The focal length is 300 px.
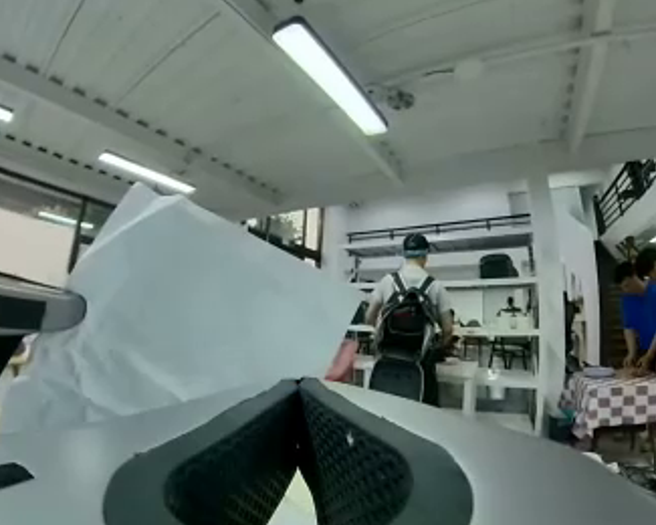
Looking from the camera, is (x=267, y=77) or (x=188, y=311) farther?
(x=267, y=77)

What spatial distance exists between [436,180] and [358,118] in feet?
5.53

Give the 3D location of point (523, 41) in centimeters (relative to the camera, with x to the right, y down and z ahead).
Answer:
(136.7, -145.1, 158.7)

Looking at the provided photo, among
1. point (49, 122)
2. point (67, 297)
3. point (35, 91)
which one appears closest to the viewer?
point (67, 297)

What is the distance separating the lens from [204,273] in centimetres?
21.9

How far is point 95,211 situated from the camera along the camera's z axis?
13.193ft

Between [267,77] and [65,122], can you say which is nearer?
[267,77]

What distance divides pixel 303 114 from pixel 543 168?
2482 mm

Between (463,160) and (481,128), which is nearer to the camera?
(481,128)

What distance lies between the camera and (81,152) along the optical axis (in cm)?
315.7

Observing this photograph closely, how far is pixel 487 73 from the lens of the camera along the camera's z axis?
6.392 ft

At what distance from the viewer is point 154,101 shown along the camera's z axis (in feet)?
7.51

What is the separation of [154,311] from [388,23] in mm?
2140

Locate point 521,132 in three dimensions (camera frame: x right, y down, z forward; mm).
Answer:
(1954, -1249, 2635)

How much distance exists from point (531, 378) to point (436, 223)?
595.0 cm

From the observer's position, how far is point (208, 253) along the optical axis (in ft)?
0.73

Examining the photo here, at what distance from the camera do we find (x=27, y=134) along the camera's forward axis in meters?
2.57

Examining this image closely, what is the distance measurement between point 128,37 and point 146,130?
1.26 m

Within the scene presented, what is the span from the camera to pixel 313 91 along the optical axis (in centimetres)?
199.9

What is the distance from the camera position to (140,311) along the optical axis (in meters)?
0.20

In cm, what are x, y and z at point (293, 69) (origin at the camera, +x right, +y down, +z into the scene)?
(-20.7, -125.6, 175.1)

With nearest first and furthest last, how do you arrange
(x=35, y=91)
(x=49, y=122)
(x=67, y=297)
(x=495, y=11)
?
(x=67, y=297)
(x=495, y=11)
(x=35, y=91)
(x=49, y=122)

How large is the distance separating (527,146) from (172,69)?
11.450ft
